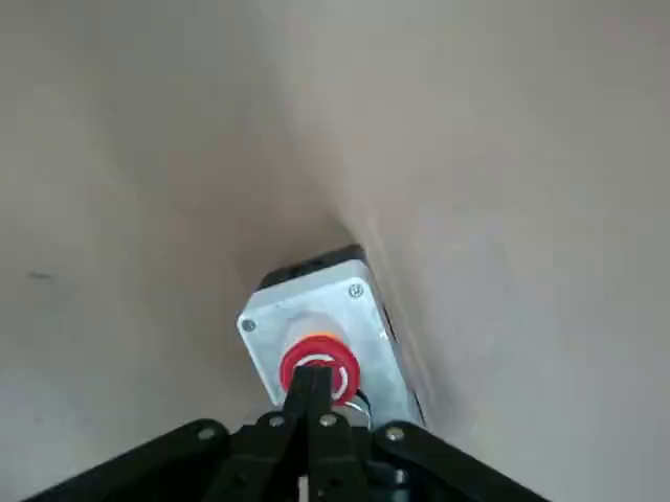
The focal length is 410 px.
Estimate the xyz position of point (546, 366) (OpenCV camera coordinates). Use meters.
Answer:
(0.146, 0.077, 0.281)

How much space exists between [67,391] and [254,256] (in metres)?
0.182

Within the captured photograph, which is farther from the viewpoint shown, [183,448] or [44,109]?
[44,109]

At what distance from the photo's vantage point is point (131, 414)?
11.99 inches

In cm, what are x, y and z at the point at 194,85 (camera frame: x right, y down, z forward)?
(-8.4, -10.1, 23.8)

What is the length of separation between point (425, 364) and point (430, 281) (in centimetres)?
6.2

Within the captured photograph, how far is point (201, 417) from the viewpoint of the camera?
0.994 ft

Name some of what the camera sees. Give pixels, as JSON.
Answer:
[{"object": "red button", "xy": [319, 360]}]

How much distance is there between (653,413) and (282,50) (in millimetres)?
351

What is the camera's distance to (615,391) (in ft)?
0.935

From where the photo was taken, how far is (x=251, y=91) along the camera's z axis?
0.238 m

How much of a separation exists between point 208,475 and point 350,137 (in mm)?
198

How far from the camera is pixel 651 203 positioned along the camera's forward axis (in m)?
0.247

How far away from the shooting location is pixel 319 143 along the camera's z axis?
245 millimetres

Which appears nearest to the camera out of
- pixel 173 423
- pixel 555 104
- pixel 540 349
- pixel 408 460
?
pixel 408 460

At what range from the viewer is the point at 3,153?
252 mm

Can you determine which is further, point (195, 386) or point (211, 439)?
point (195, 386)

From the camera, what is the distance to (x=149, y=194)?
0.842 ft
